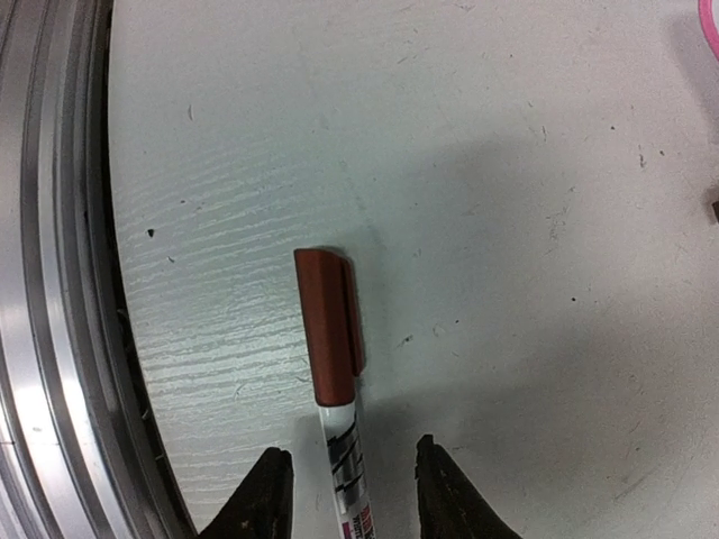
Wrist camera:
Tell me the distance from the camera to pixel (439, 18). No need to be exact. Don't use digits. eleven centimetres
how far away is pixel (60, 135) from the camera in this shot
No need to be exact. Don't use digits. eleven centimetres
Can you tell if pixel (143, 414) is more than 5 centimetres away from the camera? yes
In this picture, how far from the camera is pixel (469, 412)? No need to be exact. Don't use digits. eleven centimetres
Would you say pixel (371, 49) sits under 21 centimetres away from the camera? yes
